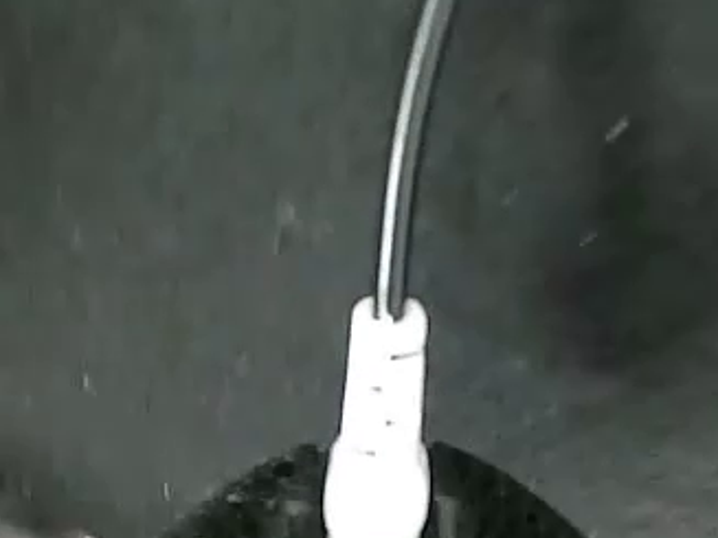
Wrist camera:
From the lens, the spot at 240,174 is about 13.7 cm away.
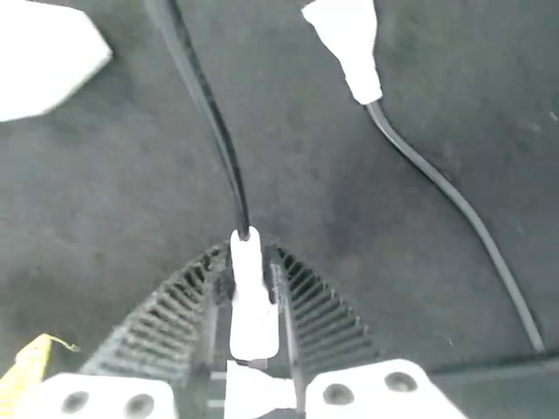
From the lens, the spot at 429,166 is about 16.1 cm away.
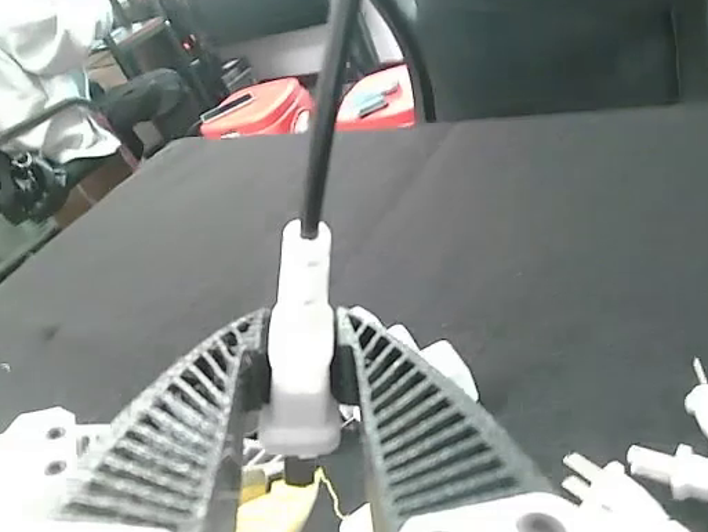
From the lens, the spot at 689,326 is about 29.8 cm away.
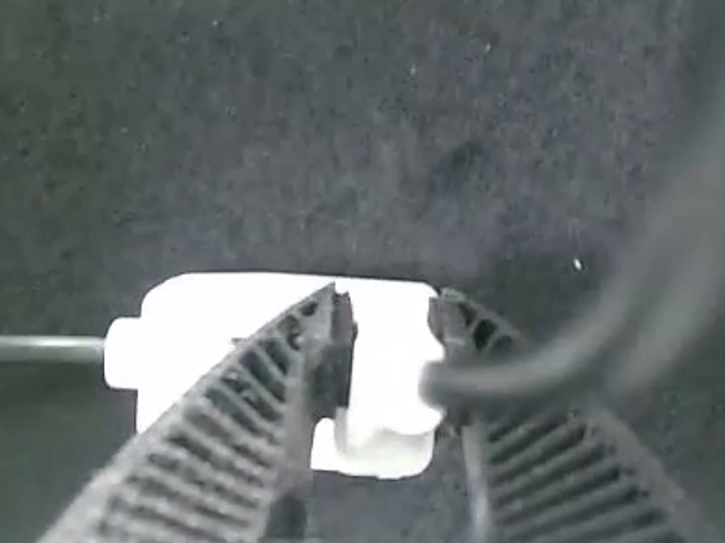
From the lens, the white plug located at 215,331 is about 14.1 cm away.
